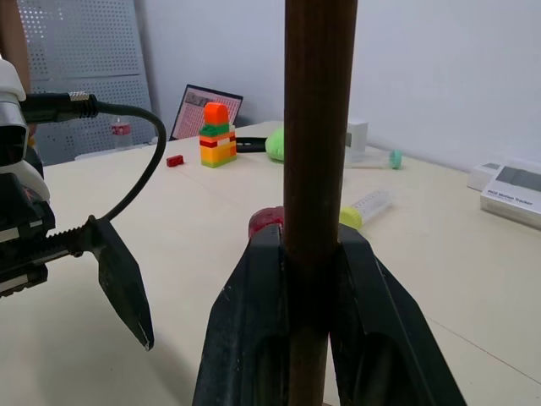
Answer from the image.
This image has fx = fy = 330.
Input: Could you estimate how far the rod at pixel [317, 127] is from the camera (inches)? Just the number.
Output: 2.6
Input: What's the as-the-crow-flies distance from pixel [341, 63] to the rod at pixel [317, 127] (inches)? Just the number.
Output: 0.5
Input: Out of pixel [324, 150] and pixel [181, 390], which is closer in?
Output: pixel [324, 150]
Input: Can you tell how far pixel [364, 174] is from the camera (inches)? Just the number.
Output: 23.2
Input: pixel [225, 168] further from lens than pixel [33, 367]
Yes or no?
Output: Yes
